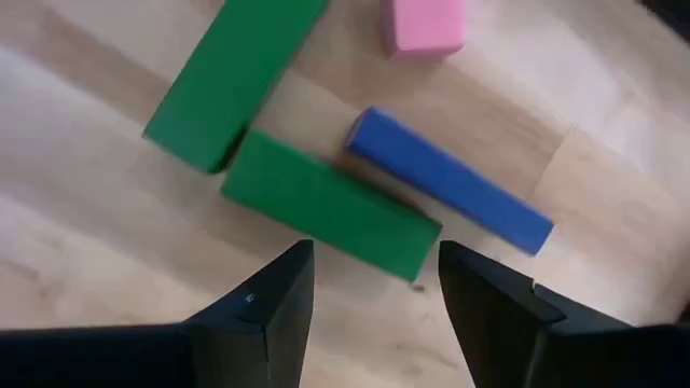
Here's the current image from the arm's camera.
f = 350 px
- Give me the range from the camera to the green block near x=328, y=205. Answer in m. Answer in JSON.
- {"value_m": 0.125}
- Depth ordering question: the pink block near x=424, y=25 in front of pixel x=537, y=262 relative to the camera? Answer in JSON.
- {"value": true}
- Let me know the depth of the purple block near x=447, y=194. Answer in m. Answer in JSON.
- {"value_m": 0.125}
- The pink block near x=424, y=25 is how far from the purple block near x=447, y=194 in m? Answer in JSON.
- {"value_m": 0.061}
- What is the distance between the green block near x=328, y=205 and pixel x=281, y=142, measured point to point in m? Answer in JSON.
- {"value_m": 0.031}
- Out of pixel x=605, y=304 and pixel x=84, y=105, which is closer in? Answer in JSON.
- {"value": "pixel x=84, y=105"}
